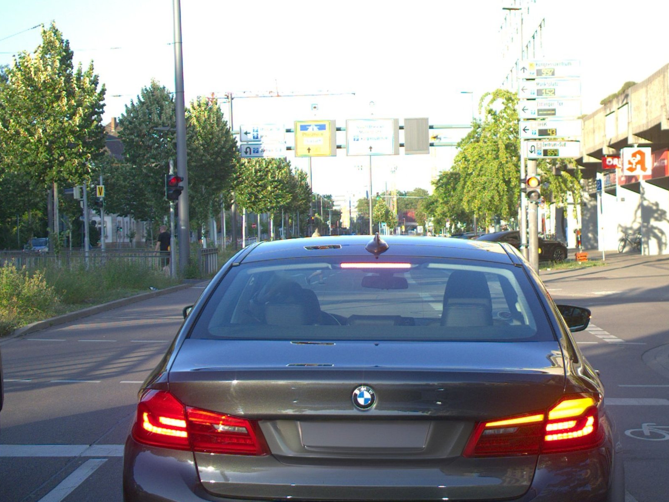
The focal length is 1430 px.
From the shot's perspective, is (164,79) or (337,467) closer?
(337,467)

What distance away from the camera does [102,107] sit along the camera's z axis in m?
34.3

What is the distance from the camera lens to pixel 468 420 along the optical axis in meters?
4.50

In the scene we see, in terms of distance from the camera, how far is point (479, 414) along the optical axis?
450cm

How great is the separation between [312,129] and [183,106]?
23.8 meters

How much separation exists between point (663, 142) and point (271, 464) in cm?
5232

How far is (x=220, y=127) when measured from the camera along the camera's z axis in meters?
62.1

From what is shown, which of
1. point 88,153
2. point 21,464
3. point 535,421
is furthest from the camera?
point 88,153

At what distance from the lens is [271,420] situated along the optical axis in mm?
4589

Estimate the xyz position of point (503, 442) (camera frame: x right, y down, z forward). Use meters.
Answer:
(0.54, 0.60, 4.53)

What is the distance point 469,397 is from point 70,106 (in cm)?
3078

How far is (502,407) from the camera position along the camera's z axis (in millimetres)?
4500

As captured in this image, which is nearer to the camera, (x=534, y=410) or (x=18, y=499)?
(x=534, y=410)

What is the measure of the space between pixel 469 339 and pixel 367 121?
70.2m

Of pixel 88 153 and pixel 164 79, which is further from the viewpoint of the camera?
pixel 164 79

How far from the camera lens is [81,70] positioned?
35.3 m

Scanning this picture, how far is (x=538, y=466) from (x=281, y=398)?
2.82 feet

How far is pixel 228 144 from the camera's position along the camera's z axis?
6201cm

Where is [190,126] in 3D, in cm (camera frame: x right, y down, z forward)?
(-518, -445, 5161)

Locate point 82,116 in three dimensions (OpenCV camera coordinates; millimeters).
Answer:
(-6395, -3393, 36451)

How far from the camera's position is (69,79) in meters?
34.3

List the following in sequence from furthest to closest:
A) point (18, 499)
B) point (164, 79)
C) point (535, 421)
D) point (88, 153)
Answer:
point (164, 79) → point (88, 153) → point (18, 499) → point (535, 421)

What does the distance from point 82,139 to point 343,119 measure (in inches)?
1619
